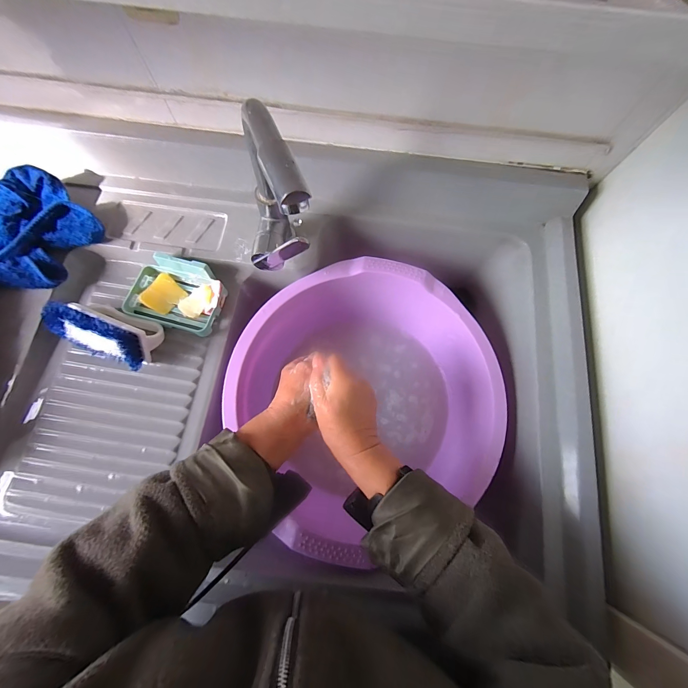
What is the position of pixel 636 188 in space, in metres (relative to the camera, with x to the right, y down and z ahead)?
(0.437, -0.232, 0.473)

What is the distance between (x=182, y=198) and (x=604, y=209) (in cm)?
71.6

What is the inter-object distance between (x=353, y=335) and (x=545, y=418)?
0.350 metres

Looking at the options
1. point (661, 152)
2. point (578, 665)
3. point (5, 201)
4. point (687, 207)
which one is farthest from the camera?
point (5, 201)

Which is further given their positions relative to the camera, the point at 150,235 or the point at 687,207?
the point at 150,235

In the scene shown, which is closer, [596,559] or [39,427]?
[596,559]

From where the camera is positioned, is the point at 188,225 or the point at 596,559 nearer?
the point at 596,559

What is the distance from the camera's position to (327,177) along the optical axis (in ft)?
1.719

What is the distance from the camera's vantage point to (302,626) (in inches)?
9.56

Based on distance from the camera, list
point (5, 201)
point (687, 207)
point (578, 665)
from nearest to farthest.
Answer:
point (578, 665) < point (687, 207) < point (5, 201)

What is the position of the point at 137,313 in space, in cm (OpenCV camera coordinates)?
(-32.8, -4.9, 50.4)

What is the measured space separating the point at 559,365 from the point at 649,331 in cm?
11.1

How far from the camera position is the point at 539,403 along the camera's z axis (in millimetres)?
469

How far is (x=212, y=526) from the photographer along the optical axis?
11.42 inches

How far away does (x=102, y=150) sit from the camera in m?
0.530

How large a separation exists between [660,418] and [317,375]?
1.436ft

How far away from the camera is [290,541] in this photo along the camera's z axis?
40.2 cm

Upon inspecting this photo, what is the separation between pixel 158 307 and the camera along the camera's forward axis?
509 millimetres

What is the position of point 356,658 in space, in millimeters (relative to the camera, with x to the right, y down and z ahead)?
(9, 225, 227)

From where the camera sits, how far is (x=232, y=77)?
435 millimetres

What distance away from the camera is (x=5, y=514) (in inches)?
16.69

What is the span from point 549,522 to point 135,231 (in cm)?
76.7
